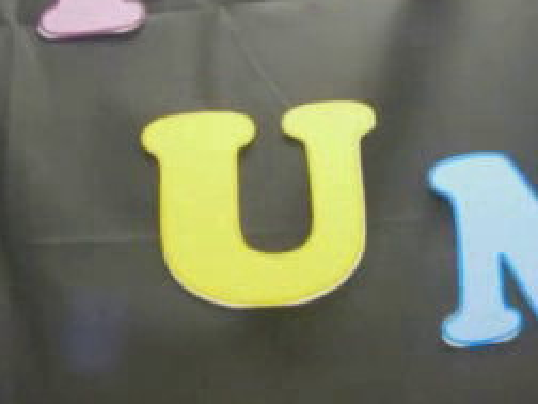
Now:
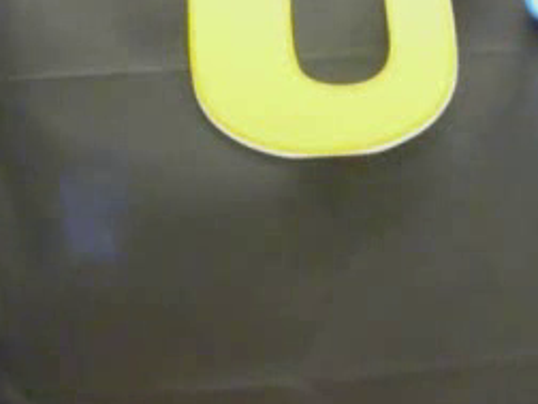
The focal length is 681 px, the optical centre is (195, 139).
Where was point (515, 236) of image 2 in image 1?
[416, 361]
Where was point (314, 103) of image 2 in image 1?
[255, 267]
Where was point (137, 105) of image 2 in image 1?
[122, 266]
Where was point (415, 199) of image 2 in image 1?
[336, 334]
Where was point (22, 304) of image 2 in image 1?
out of view
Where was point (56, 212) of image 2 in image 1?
[61, 341]
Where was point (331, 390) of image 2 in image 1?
out of view
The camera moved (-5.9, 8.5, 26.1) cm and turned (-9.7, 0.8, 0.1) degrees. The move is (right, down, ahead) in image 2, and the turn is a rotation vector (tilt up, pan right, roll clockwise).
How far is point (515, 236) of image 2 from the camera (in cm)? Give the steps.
Same point in image 1: (416, 361)
Lens distortion: too large to triangulate
Depth ≈ 72.3 cm
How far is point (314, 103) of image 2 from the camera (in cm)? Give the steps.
Same point in image 1: (255, 267)
Lens distortion: too large to triangulate
Depth ≈ 76.7 cm
